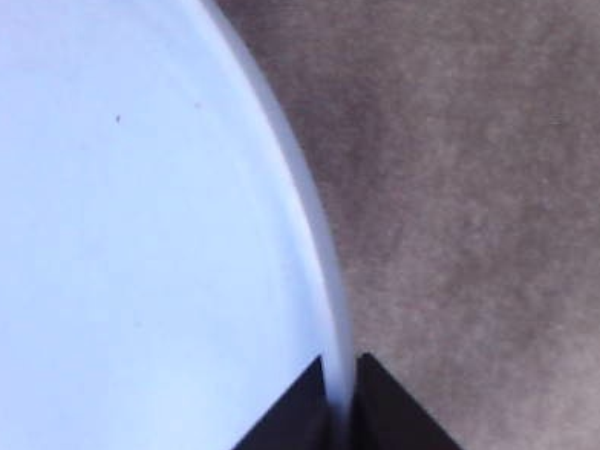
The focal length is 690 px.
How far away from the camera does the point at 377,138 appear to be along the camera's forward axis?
23.0 cm

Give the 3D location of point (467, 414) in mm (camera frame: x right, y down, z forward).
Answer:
(51, 58, 210)

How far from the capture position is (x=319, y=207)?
0.354 ft

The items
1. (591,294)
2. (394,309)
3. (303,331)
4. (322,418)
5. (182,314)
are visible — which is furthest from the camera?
(394,309)

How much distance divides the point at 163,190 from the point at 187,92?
0.078 ft

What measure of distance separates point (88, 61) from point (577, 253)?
0.469 ft

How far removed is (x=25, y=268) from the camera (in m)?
0.188

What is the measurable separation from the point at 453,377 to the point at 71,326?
112 millimetres

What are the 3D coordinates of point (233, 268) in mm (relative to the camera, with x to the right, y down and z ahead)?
(-13, 9, 142)

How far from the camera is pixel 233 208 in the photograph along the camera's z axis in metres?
0.137

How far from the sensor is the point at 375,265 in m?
0.226

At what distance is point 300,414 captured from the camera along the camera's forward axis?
0.099 m

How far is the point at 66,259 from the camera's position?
17.7 centimetres

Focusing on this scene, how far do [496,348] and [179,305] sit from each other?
103mm

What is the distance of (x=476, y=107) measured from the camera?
0.710 ft

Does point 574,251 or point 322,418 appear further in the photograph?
point 574,251

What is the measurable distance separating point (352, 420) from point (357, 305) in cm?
12.1

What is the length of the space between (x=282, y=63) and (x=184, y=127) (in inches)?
4.55

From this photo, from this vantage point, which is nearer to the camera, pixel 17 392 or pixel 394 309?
pixel 17 392

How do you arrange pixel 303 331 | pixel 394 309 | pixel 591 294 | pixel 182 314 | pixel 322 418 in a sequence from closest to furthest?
pixel 322 418 < pixel 303 331 < pixel 182 314 < pixel 591 294 < pixel 394 309

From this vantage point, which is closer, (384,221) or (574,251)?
(574,251)

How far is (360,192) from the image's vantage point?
23.1 cm

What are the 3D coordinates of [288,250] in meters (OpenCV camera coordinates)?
(-0.002, 0.005, 0.130)
